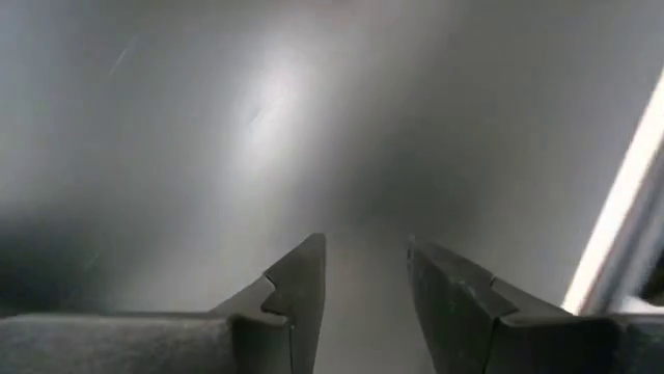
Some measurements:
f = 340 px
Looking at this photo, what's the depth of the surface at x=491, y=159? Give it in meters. 0.186
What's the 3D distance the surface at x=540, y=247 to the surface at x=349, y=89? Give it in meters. 0.140
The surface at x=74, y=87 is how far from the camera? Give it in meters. 0.186
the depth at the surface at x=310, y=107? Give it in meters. 0.185
